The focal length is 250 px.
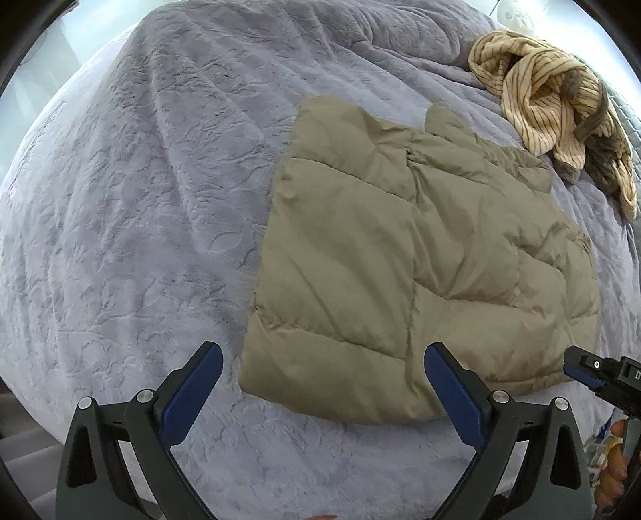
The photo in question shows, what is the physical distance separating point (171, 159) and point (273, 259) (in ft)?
0.58

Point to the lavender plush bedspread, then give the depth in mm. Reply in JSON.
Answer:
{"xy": [140, 200], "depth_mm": 202}

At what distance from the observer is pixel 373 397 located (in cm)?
14.2

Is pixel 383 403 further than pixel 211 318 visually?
No

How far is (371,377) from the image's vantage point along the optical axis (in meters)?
0.15

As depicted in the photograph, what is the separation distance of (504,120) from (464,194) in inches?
16.42

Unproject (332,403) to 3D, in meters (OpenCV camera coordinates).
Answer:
(0.008, 0.085, 0.142)

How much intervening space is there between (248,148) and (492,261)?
26.4 centimetres

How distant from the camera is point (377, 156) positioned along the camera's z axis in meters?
0.21

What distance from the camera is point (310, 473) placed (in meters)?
0.18

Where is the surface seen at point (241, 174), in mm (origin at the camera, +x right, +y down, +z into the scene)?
(-76, -92, 216)

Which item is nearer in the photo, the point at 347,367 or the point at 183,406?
the point at 183,406

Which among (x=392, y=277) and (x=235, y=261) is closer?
(x=392, y=277)

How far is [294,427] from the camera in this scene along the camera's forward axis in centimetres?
19.2

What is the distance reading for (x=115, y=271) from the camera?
0.19 m

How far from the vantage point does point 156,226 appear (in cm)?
20.4

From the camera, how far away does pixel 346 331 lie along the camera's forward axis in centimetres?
15.5

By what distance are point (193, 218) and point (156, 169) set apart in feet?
0.27

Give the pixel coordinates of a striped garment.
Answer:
(549,104)
